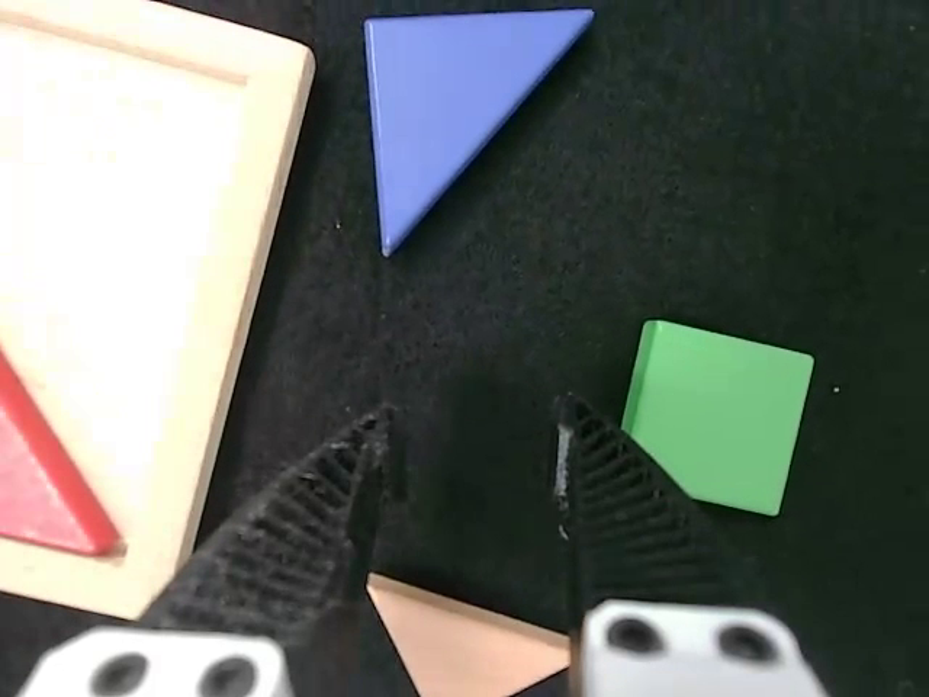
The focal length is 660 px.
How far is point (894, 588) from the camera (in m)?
0.15
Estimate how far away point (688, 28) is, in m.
0.15
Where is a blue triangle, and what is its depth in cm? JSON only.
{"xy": [443, 95], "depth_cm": 13.6}
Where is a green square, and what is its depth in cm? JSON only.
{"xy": [717, 416], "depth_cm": 14.0}
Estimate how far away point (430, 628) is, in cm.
14.1
